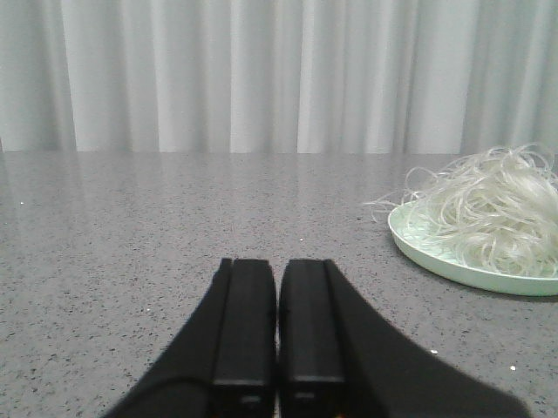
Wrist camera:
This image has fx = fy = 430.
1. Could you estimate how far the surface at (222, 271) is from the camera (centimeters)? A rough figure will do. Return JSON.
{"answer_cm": 11}
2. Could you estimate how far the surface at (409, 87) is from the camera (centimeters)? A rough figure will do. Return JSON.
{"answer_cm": 80}
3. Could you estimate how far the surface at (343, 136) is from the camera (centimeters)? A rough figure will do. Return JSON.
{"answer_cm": 82}
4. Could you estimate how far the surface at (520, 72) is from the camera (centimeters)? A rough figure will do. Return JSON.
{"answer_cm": 77}
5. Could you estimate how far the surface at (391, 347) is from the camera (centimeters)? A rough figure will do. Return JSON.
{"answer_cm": 8}
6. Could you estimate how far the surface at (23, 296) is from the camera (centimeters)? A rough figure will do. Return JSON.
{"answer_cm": 32}
